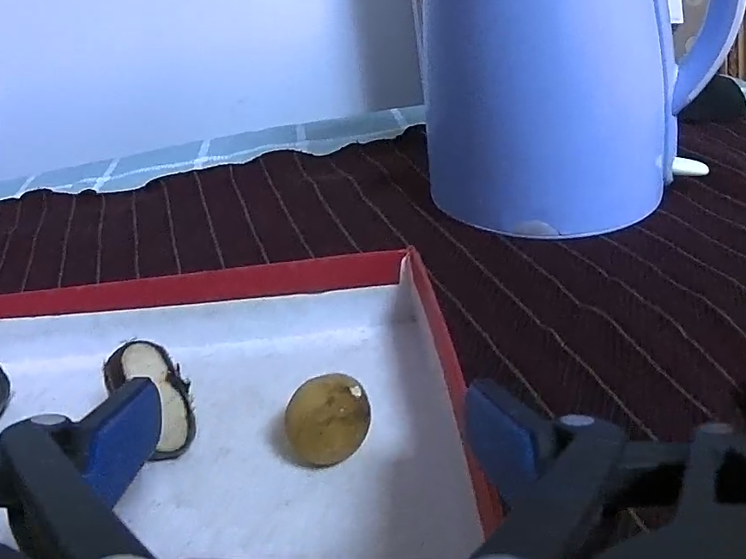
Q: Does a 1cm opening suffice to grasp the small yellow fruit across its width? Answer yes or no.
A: No
